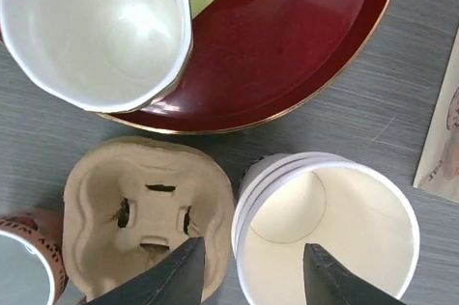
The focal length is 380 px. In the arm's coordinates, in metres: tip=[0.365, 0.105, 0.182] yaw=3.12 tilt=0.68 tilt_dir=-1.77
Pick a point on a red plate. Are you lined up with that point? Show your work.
Red plate: at (280, 35)
Where the gripper would land if lowered straight down: (233, 203)
Offset right in the image ~ 0.042 m
Offset up in the image ~ 0.116 m
Image right, in the arm's axes = (cos(yaw), sin(yaw)) = (cos(3.12), sin(3.12)) = (-1.000, 0.022)
Image up, in the arm's axes = (-sin(yaw), cos(yaw)) = (-0.022, -1.000)
Move = offset right * image right + offset up * image up = 0.042 * (-1.000, 0.022) + 0.116 * (-0.022, -1.000) = (-0.045, -0.115) m
Goal = tip + move = (0.365, 0.105) + (-0.045, -0.115) = (0.320, -0.010) m
Distance to move = sqrt((-0.045)**2 + (-0.115)**2) = 0.123 m
Lined up (within 0.02 m)? 0.123 >= 0.02, so no
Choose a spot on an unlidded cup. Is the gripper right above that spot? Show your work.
Unlidded cup: at (5, 262)
Where the gripper would land if lowered straight down: (233, 203)
Offset right in the image ~ -0.147 m
Offset up in the image ~ -0.038 m
Image right, in the arm's axes = (cos(yaw), sin(yaw)) = (cos(3.12), sin(3.12)) = (-1.000, 0.022)
Image up, in the arm's axes = (-sin(yaw), cos(yaw)) = (-0.022, -1.000)
Move = offset right * image right + offset up * image up = -0.147 * (-1.000, 0.022) + (-0.038) * (-0.022, -1.000) = (0.148, 0.035) m
Goal = tip + move = (0.365, 0.105) + (0.148, 0.035) = (0.513, 0.140) m
Distance to move = sqrt(0.148**2 + 0.035**2) = 0.152 m
Lined up (within 0.02 m)? 0.152 >= 0.02, so no
